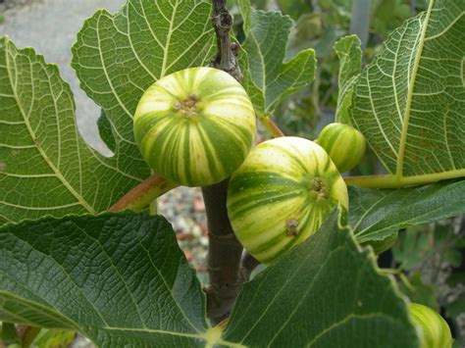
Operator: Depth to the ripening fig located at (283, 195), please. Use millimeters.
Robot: Roughly 295 mm
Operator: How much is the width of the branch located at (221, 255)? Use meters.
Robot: Roughly 0.013 m
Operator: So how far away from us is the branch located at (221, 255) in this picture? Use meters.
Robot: Roughly 0.337 m
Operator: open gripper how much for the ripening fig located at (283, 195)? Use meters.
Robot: Roughly 0.041 m
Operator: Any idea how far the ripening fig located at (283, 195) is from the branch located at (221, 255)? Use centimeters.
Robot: Roughly 5.2 cm
